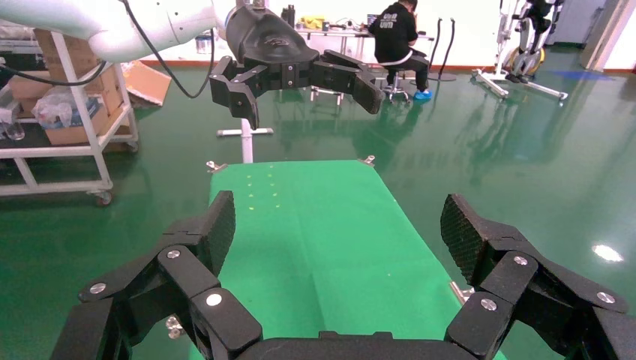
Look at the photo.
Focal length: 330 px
Q: What's the distance to the surface at (618, 46) from the camera position?
Options: 14.0 ft | 28.4 ft
A: 14.0 ft
